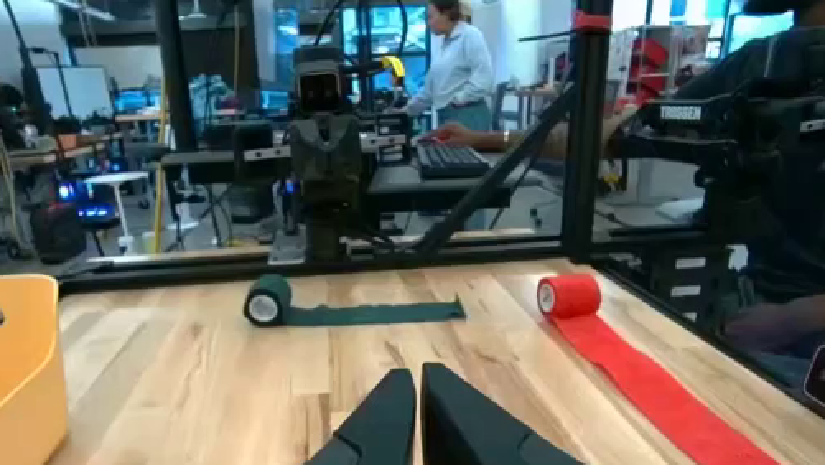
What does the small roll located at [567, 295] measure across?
roughly 4.4 cm
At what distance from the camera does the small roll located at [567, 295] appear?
roughly 56.9 cm
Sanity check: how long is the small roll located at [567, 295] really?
roughly 6.5 cm
